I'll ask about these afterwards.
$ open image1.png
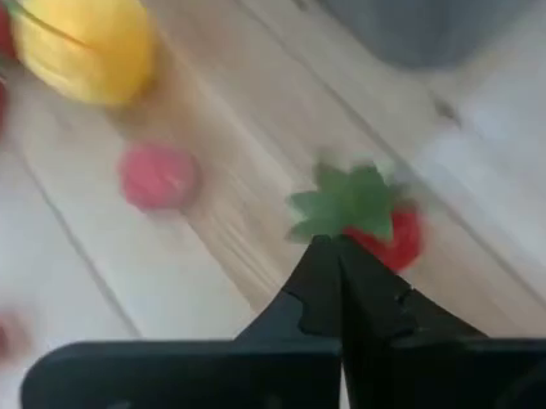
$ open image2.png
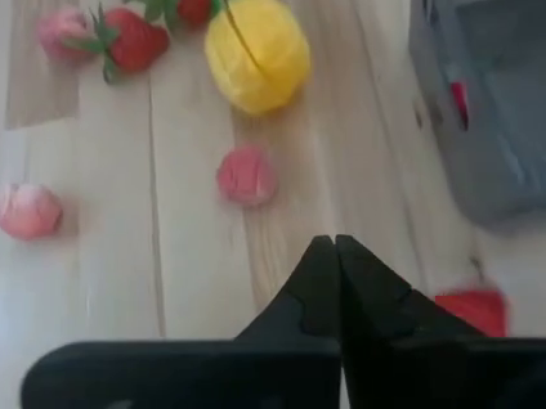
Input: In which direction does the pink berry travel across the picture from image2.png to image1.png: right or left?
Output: left
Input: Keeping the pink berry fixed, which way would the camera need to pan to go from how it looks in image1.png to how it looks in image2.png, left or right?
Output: left
